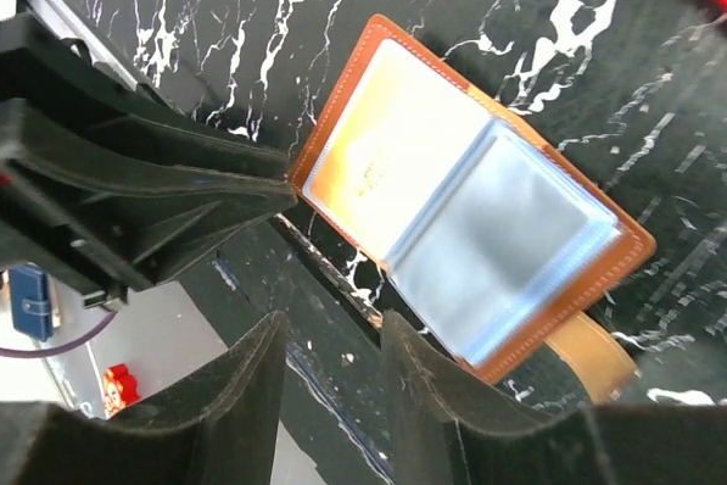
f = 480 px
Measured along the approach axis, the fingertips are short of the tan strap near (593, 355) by 1.6 cm.
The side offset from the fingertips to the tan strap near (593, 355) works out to 10.7 cm to the right.
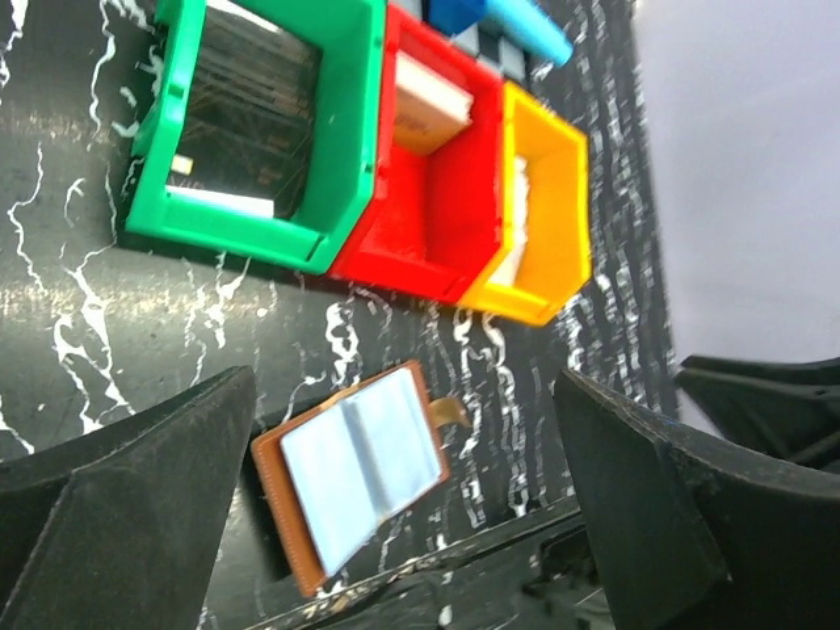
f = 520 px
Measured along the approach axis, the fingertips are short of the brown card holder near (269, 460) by 5.1 cm.
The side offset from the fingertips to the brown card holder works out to 8.3 cm to the left.
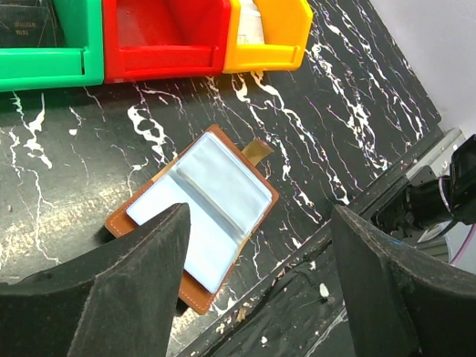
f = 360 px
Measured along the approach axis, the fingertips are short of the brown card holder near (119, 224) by 5.5 cm.
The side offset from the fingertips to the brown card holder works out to 10.4 cm to the left.
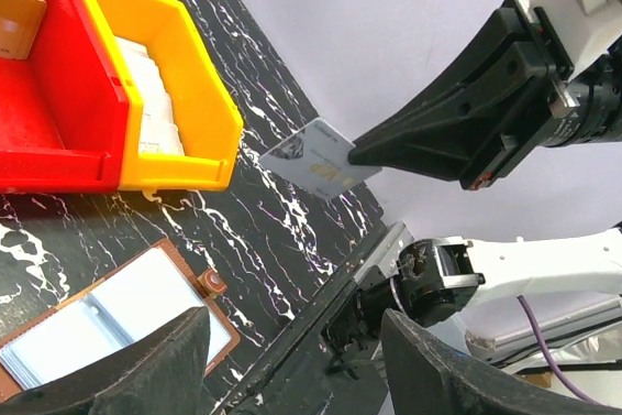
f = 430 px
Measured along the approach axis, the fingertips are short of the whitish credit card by 16.0 cm.
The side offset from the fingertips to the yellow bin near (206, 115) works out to 8.8 cm to the left.
